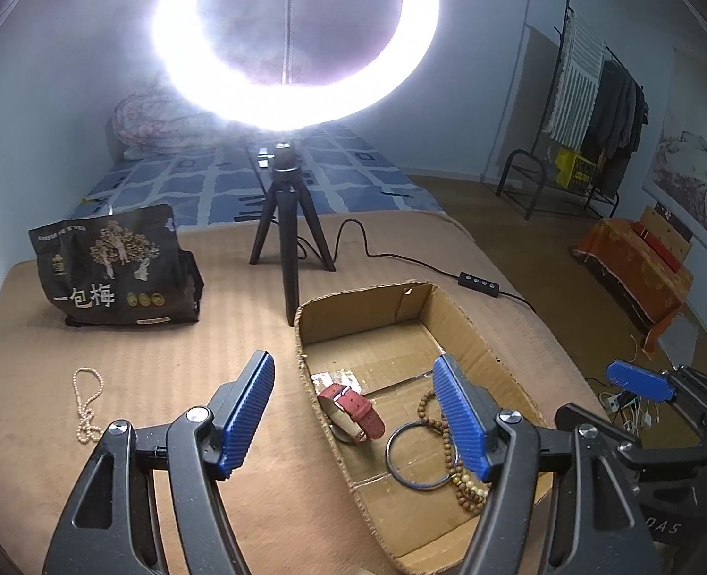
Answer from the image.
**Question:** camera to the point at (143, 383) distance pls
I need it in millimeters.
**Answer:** The distance from the camera to the point at (143, 383) is 241 mm.

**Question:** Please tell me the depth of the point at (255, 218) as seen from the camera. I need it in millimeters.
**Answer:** The z-distance from the camera to the point at (255, 218) is 525 mm.

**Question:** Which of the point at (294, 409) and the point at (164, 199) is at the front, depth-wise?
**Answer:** The point at (294, 409) and the point at (164, 199) differ in depth, and the closer of them is the point at (294, 409).

